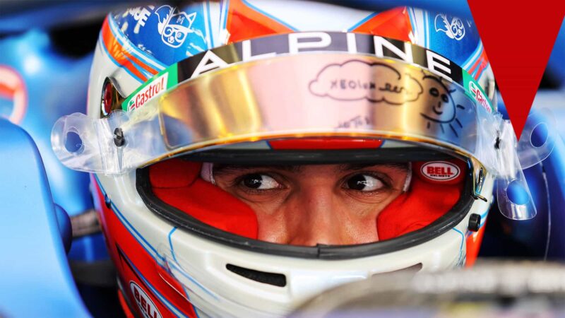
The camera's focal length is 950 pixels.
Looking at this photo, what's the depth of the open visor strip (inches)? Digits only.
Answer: 21.0
